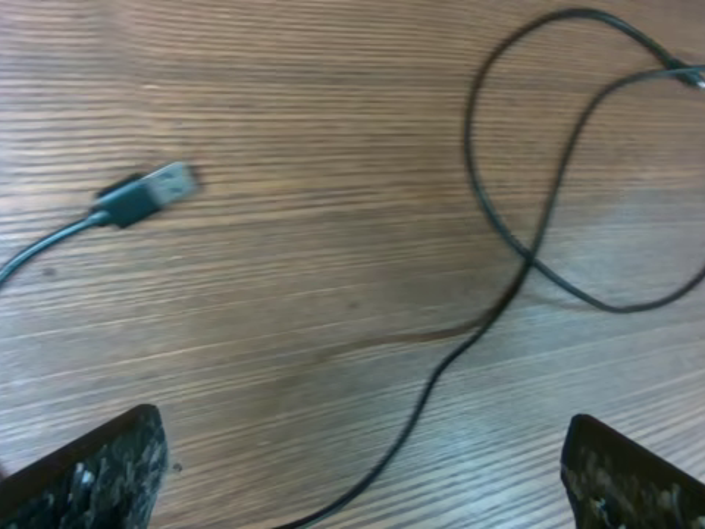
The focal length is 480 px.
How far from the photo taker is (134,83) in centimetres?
17.1

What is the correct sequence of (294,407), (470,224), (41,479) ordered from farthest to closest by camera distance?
(470,224) > (294,407) > (41,479)

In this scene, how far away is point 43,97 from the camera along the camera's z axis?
0.161 meters

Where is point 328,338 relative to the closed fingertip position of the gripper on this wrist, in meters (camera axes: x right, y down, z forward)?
(-0.013, -0.003, 0.108)

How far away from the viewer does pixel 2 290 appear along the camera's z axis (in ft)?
0.528

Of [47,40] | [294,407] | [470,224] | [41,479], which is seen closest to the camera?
[41,479]

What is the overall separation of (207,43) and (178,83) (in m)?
0.019

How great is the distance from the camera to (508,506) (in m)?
0.246

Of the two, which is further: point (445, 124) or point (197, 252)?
point (445, 124)

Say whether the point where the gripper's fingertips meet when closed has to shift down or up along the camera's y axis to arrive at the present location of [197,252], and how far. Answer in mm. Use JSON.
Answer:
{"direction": "up", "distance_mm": 39}

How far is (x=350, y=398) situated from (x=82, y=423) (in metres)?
0.102

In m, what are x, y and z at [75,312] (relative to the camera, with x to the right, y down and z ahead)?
(-0.096, 0.017, 0.169)

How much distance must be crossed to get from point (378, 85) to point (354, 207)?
0.175ft

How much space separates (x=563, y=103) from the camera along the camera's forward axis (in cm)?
24.1

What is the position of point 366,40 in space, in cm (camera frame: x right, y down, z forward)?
(0.6, -9.4, 20.0)

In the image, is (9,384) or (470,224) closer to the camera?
(9,384)

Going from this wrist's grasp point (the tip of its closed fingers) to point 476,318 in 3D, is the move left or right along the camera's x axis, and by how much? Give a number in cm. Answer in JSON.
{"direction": "right", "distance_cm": 5.8}

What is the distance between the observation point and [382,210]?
0.683 ft

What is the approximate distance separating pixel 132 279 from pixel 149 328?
1.9cm

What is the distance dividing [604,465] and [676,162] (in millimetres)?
265

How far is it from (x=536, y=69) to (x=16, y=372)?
254 millimetres

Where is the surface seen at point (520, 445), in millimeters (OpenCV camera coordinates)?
(89, 95, 246)

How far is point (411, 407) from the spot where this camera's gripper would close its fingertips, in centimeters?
13.2

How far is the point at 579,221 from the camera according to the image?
250 millimetres

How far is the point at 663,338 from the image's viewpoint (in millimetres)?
281

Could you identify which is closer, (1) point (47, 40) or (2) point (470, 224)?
(1) point (47, 40)

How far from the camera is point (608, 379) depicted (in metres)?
0.266
